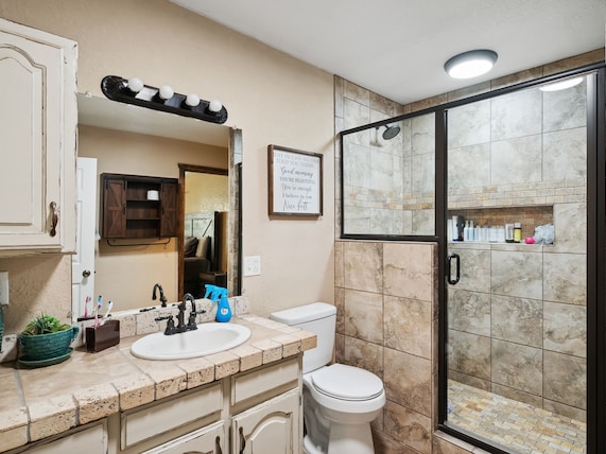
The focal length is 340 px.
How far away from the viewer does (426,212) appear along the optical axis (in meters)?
3.09

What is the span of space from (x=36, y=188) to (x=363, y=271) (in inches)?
71.2

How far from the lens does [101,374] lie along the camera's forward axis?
1.19m

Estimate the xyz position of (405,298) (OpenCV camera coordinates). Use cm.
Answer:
(64, 44, 210)

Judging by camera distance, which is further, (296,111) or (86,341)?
(296,111)

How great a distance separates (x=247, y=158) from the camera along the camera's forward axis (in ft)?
6.76

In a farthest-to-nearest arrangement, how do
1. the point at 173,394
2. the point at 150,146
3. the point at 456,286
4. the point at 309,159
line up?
the point at 456,286, the point at 309,159, the point at 150,146, the point at 173,394

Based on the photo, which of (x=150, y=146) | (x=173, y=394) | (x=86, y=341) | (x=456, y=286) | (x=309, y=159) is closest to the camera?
(x=173, y=394)

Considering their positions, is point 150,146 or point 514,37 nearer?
point 150,146

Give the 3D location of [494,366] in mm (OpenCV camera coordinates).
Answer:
(1505, 1097, 2647)

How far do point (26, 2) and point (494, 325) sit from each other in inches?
131

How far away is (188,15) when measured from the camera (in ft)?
6.02

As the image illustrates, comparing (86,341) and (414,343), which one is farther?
(414,343)

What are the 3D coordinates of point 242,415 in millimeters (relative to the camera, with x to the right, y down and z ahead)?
(-239, 751, 1380)

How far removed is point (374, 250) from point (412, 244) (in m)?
0.29

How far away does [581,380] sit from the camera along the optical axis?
7.35 feet

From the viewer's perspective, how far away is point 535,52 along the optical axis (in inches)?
87.9

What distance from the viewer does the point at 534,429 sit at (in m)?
2.19

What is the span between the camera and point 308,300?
2.38 m

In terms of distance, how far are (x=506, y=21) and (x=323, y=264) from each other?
1.84 metres

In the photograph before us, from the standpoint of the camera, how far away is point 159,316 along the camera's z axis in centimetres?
169

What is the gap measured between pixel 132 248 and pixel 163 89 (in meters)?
0.77

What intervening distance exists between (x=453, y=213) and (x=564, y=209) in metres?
0.77
